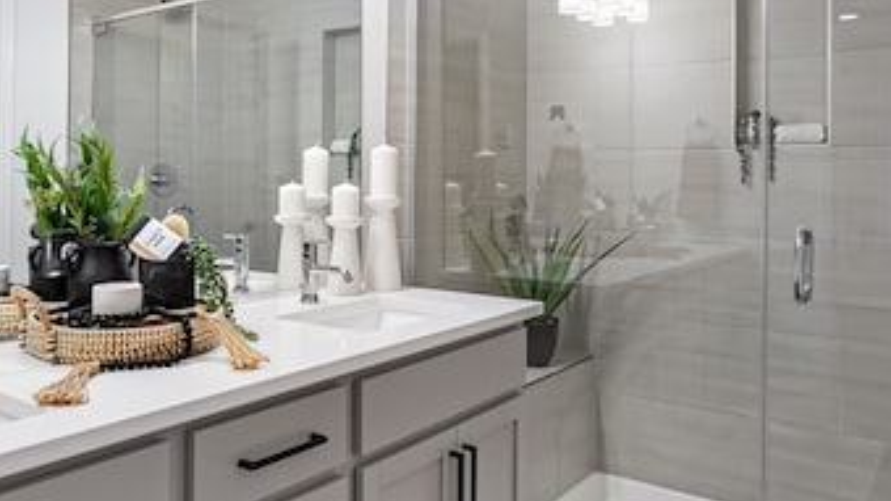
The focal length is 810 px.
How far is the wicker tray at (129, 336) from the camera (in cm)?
139.1
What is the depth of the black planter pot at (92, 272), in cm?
158.9
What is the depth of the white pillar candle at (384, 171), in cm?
233.6
